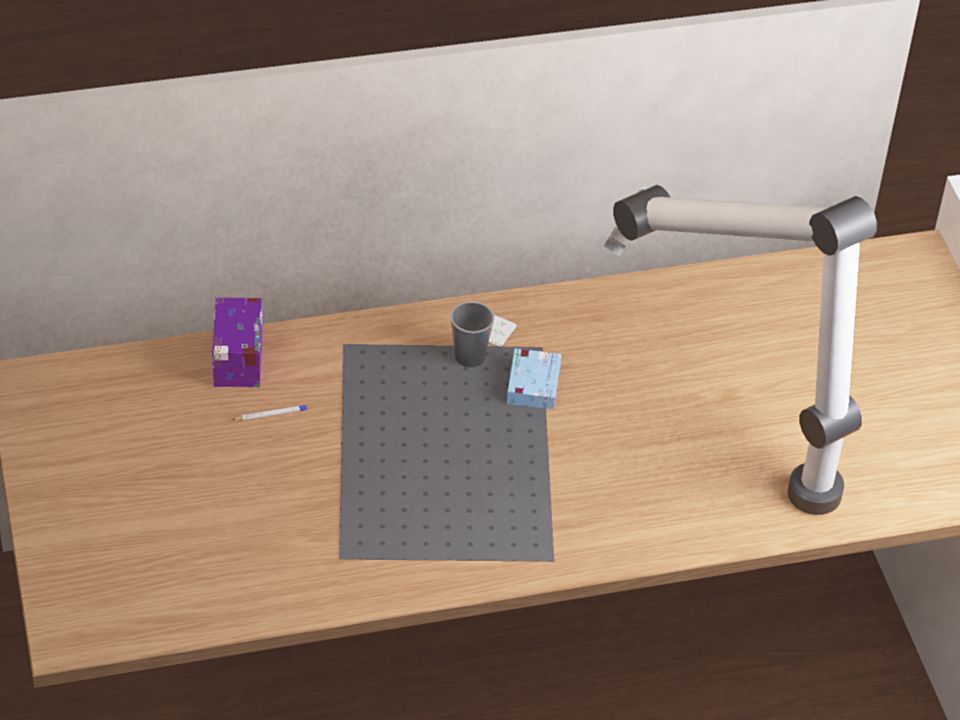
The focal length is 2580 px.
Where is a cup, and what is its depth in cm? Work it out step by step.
Pixel: (471, 332)
Edges: (472, 301), (472, 366)
Size in pixels = 366 - 301 = 65 px
Physical size ≈ 9.7 cm
Distance = focal length × physical size / size in pixels = 2580 × 9.7 / 65 = 385.0 cm
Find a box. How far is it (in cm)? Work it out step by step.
Pixel: (534, 379)
Edges: (510, 376), (557, 381)
Size in pixels = √((557 - 510)² + (381 - 376)²) = 47 px
Physical size ≈ 7.0 cm
Distance = focal length × physical size / size in pixels = 2580 × 7.0 / 47 = 384.3 cm
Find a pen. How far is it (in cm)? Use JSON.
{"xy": [272, 413], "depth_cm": 379.4}
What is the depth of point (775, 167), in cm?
433.6
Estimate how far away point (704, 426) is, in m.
3.825
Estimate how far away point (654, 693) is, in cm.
442.7
